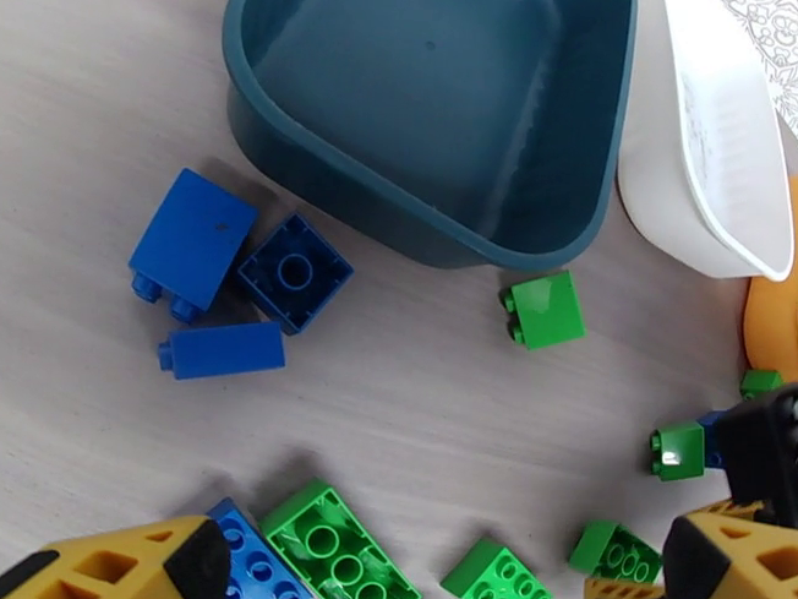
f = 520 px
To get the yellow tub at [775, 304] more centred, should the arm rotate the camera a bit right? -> Yes
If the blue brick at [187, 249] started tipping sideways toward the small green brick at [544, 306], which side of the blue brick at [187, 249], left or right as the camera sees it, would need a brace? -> Right
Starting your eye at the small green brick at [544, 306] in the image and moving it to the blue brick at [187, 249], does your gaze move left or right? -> Left
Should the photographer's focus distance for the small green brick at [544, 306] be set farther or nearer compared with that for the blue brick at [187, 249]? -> Farther
